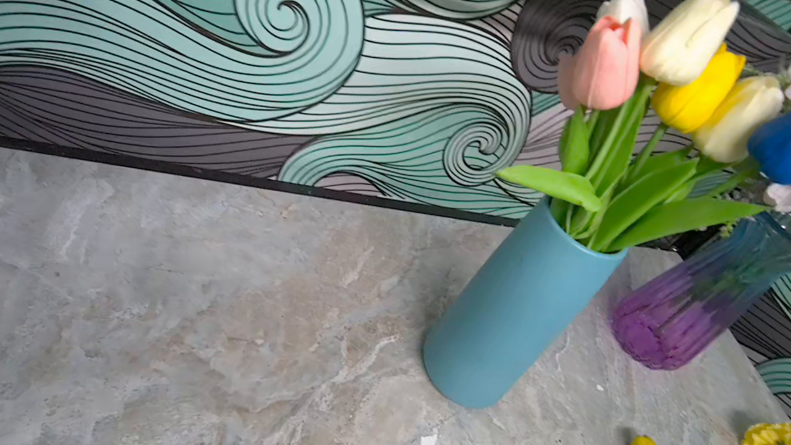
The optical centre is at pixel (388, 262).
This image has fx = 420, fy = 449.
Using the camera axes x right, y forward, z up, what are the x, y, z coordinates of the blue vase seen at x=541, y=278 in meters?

[0.118, 0.311, -0.003]

